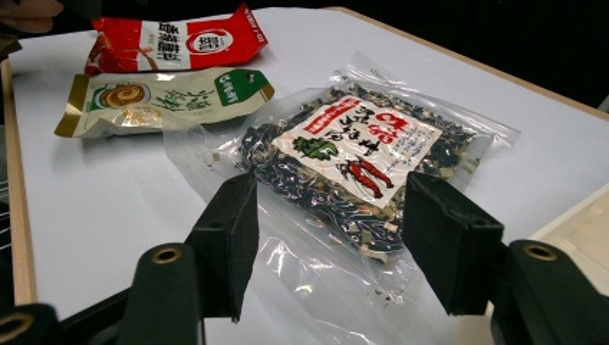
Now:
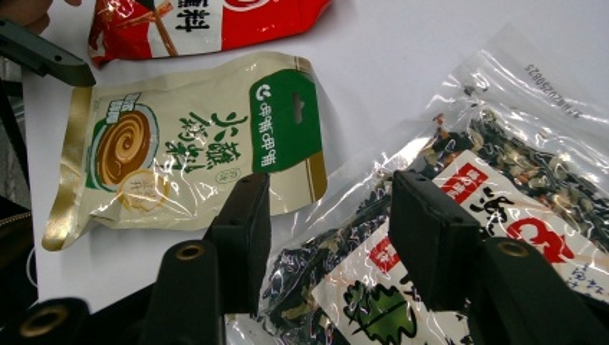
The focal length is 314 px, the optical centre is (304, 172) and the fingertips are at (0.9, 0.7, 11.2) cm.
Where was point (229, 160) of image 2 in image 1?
[203, 107]
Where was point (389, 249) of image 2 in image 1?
[315, 126]
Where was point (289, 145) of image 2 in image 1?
[246, 90]
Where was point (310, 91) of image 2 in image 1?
[257, 71]
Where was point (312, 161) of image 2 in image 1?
[264, 89]
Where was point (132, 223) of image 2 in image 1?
[132, 127]
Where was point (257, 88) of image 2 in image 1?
[220, 78]
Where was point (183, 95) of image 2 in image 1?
[164, 83]
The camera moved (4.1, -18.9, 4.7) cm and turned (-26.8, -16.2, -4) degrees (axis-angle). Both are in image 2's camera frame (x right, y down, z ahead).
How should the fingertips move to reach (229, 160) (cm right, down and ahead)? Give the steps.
Match in image 1: (203, 107)
Lens distortion: small
With the camera's turn undone = (203, 107) rotated by (26.8, 16.2, 4) degrees = (295, -75)
Parallax in y = -75 − 160 = -235 px
Pixels from centre = -75 − 172 = -247 px
Depth = (focal length × move down − pixels from centre × move ahead) ÷ parallax = (314 × (-18.9) − (-247) × 4.7) ÷ (-235) = (-5934.6 − (-1160.9)) ÷ (-235) = -4773.7 ÷ (-235) = 20.3 cm
Right of the camera = (x − centre x) × depth ÷ focal length = (229 − 304) × 20.3 ÷ 314 = -4.8 cm
Down from the camera = (y − centre y) × depth ÷ focal length = (160 − 172) × 20.3 ÷ 314 = -0.8 cm
Offset = (right, down, depth) − fingertips = (-4.8, -0.8, 20.3) − (0.9, 0.7, 11.2) = (-5.7, -1.5, 9.1) cm
Between the fingers? no
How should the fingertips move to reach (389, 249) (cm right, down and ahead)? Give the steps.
Match in image 1: (315, 126)
Lens distortion: small
With the camera's turn undone = (315, 126) rotated by (26.8, 16.2, 4) degrees = (432, -54)
Parallax in y = -54 − 249 = -303 px
Pixels from centre = -54 − 172 = -226 px
Depth = (focal length × move down − pixels from centre × move ahead) ÷ parallax = (314 × (-18.9) − (-226) × 4.7) ÷ (-303) = (-5934.6 − (-1062.2)) ÷ (-303) = -4872.4 ÷ (-303) = 16.1 cm
Right of the camera = (x − centre x) × depth ÷ focal length = (389 − 304) × 16.1 ÷ 314 = 4.4 cm
Down from the camera = (y − centre y) × depth ÷ focal length = (249 − 172) × 16.1 ÷ 314 = 3.9 cm
Offset = (right, down, depth) − fingertips = (4.4, 3.9, 16.1) − (0.9, 0.7, 11.2) = (3.5, 3.2, 4.9) cm
Between the fingers? no
